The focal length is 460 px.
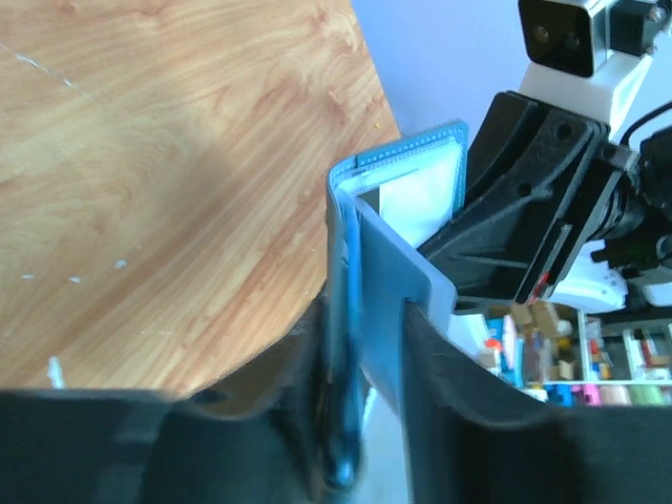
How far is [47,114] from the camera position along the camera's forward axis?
238mm

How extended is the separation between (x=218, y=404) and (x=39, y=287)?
194 millimetres

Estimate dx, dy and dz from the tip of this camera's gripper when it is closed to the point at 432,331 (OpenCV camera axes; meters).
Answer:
(0.014, 0.001, -0.038)

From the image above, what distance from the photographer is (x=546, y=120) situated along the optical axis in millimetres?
212

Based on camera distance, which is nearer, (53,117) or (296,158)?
(53,117)

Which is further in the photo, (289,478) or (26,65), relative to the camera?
(26,65)

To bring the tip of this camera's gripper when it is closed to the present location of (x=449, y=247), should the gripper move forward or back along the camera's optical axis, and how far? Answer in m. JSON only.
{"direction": "forward", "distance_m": 0.057}

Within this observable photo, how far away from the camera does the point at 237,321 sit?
1.075ft

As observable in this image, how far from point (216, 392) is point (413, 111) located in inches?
26.39

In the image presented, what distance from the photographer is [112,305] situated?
0.251m

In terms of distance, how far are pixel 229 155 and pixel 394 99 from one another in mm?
409

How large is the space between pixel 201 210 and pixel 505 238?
0.654 ft

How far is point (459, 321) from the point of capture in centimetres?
76.1

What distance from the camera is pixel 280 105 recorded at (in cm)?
41.3

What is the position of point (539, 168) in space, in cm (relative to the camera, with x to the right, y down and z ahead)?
(9.4, -3.9, 20.4)

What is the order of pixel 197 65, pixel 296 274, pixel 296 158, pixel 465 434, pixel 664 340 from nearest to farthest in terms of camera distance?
pixel 465 434 → pixel 197 65 → pixel 296 274 → pixel 296 158 → pixel 664 340

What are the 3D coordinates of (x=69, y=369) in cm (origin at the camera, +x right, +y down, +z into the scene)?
(-12.9, 5.7, 22.8)

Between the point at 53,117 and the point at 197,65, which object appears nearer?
the point at 53,117

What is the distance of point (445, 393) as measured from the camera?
0.246 feet

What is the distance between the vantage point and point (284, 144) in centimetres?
40.8

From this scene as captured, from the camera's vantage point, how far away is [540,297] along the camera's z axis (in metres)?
0.240

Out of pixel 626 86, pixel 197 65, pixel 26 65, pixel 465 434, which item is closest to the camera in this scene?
pixel 465 434

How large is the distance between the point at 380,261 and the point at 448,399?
0.247 feet

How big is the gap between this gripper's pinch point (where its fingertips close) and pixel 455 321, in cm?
63.3

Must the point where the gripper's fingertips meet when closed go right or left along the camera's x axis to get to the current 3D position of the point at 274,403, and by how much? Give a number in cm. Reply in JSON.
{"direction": "left", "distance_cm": 1.9}

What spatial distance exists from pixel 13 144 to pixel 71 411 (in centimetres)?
23.7

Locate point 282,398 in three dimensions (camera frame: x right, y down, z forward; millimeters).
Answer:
(-8, 24, 74)
